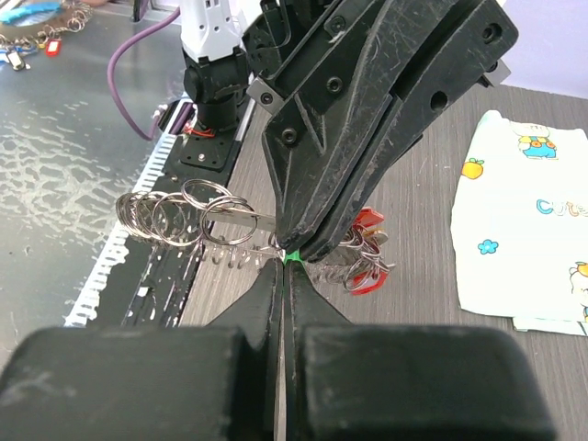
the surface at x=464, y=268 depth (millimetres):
490
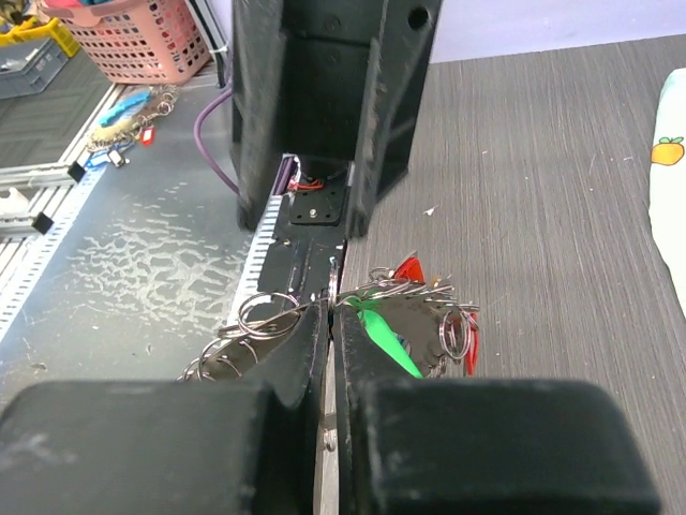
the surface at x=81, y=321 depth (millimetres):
555
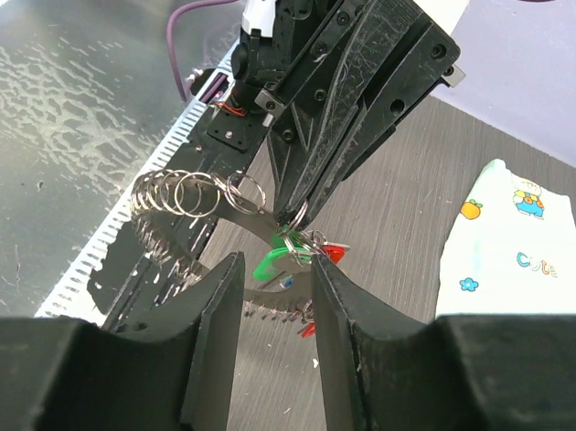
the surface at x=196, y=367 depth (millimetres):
66
